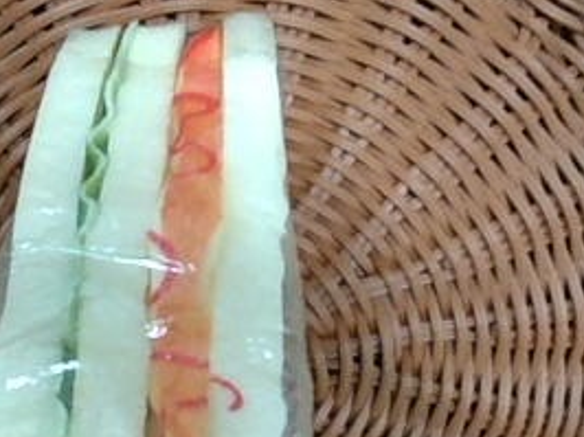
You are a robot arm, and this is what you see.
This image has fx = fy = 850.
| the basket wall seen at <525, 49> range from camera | 0.210 m |
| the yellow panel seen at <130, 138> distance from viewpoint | not in the image |
